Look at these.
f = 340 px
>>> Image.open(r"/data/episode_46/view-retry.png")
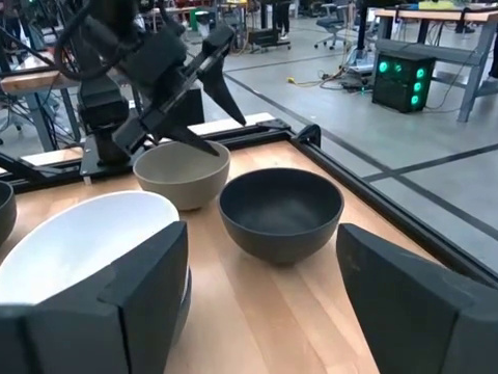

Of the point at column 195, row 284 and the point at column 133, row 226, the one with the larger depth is the point at column 195, row 284.
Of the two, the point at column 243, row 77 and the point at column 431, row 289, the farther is the point at column 243, row 77.
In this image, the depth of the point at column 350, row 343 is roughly 0.324 m.
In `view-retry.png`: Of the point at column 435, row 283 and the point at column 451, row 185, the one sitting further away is the point at column 451, row 185.
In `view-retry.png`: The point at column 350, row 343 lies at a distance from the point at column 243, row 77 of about 4.431 m.
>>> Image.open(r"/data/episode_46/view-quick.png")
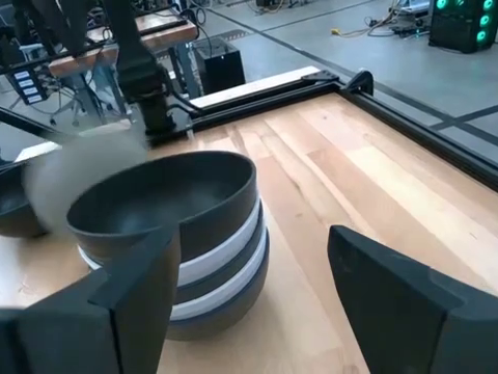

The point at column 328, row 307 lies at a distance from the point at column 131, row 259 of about 0.275 m.
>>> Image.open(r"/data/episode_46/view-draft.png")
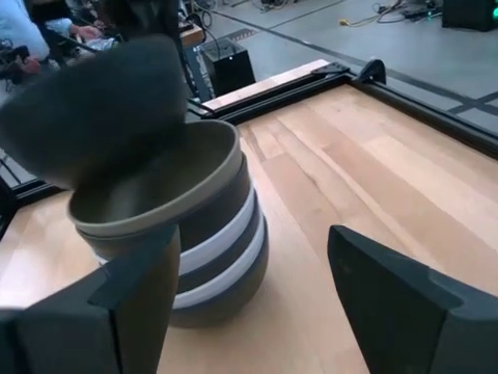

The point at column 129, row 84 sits 0.197 m from the camera.
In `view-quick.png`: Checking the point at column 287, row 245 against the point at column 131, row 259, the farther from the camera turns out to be the point at column 287, row 245.
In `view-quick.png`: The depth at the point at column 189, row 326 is 0.244 m.
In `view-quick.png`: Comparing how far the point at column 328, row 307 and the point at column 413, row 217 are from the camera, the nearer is the point at column 328, row 307.
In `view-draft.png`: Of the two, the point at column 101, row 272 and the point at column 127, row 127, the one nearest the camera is the point at column 101, row 272.
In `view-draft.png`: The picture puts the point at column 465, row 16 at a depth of 2.777 m.
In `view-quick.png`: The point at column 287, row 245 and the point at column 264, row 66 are 3.263 m apart.
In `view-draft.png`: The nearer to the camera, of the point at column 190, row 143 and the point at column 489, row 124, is the point at column 190, row 143.
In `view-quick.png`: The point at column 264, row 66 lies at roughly 3.380 m from the camera.
